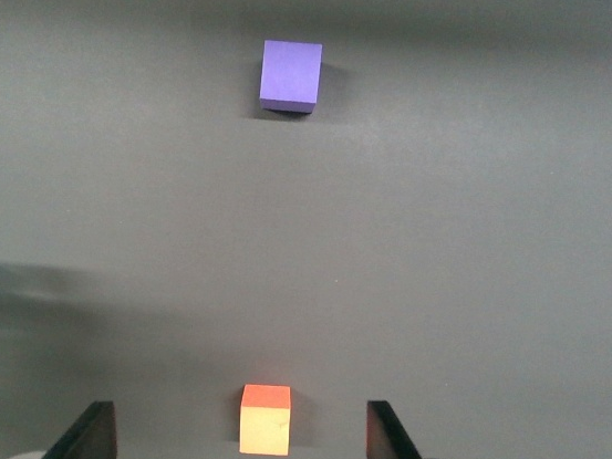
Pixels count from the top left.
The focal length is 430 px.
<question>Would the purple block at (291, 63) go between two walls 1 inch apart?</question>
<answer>No.</answer>
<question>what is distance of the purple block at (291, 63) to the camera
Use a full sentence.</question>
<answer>The purple block at (291, 63) has a depth from the camera of 44.9 centimeters.</answer>
